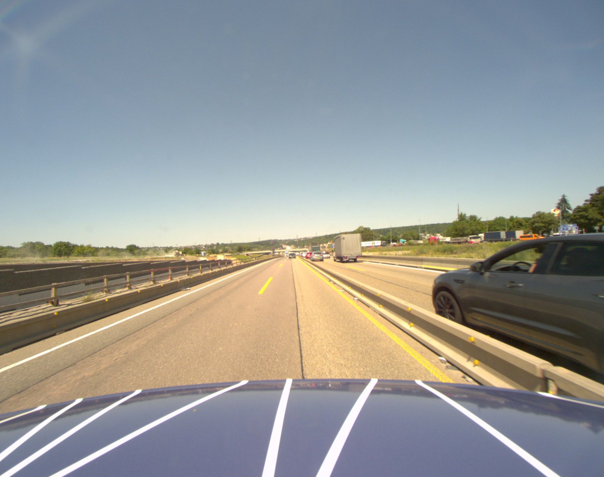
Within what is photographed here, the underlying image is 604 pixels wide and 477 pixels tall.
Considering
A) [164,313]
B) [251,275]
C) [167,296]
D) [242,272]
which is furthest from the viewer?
[242,272]

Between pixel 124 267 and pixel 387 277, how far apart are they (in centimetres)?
5512

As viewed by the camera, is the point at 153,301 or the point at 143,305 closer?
the point at 143,305

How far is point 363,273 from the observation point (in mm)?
16994

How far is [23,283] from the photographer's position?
30.8m

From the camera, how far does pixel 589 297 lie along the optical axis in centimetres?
276

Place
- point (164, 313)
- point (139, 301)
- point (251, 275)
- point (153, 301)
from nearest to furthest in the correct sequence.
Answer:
point (164, 313) < point (139, 301) < point (153, 301) < point (251, 275)

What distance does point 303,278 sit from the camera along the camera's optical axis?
1509cm

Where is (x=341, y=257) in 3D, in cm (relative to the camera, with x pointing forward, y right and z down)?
(2980, 466, 227)

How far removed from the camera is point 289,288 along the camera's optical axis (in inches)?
440

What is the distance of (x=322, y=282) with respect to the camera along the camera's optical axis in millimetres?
12657

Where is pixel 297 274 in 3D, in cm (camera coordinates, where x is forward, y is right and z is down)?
(1758, -37, 257)

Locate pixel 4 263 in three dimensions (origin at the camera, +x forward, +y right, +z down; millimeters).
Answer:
(67773, -85686, 7338)

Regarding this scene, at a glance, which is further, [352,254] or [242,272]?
[352,254]

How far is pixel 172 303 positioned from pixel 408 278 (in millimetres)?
11262

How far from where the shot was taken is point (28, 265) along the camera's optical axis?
74.1m

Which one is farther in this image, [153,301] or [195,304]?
[153,301]

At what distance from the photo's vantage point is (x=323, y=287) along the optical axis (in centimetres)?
1123

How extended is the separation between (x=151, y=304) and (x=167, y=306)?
0.98 meters

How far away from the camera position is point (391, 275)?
14890 millimetres

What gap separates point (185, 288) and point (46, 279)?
38102 millimetres

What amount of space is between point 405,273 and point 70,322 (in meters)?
15.4

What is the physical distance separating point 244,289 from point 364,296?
19.3 feet
